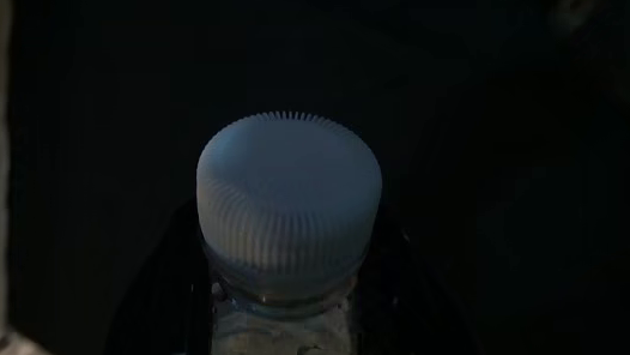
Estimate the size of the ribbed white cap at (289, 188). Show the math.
Physical span ≈ 3.0 cm
Endpoints: (289, 113), (289, 300)
Span in pixels = 300 − 113 = 187 px
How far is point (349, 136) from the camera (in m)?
0.08
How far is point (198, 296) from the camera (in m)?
0.07
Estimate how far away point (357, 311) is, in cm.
7.6
